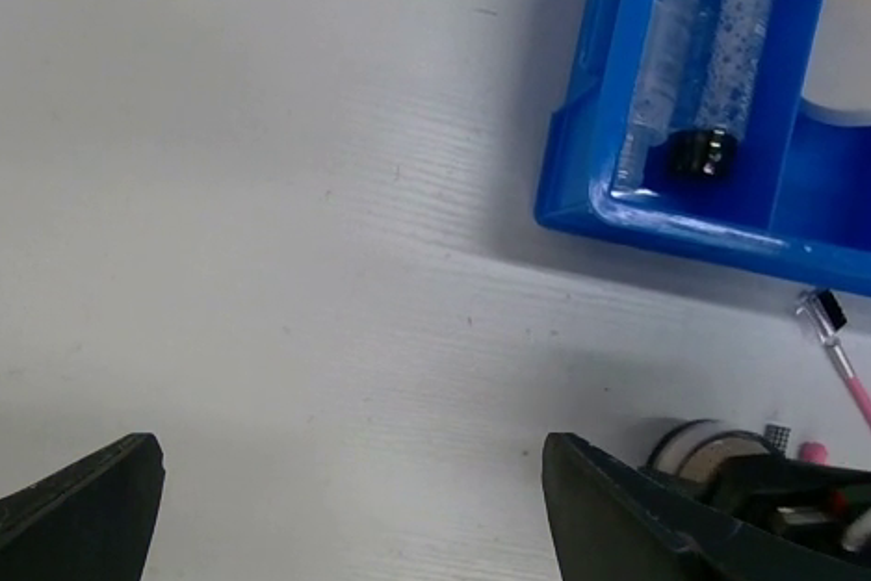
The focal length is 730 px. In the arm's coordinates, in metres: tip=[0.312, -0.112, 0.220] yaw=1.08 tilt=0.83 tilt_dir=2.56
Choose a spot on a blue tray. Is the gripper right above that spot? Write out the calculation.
Blue tray: pixel (740, 240)
Going straight down, the gripper lands at: (319, 373)
Error right in the picture ≈ 0.162 m
Error up in the picture ≈ 0.056 m
Picture right, in the arm's axes = (cos(yaw), sin(yaw)) = (cos(1.08), sin(1.08)) = (0.471, 0.882)
Picture up, in the arm's axes = (-sin(yaw), cos(yaw)) = (-0.882, 0.471)
Move = error right × picture right + error up × picture up = 0.162 × (0.471, 0.882) + 0.056 × (-0.882, 0.471) = (0.027, 0.169) m
New position = tip + move = (0.312, -0.112) + (0.027, 0.169) = (0.339, 0.057) m
Distance to move = √(0.027² + 0.169²) = 0.171 m
Lined up (within 0.02 m)? 0.171 ≥ 0.02, so no
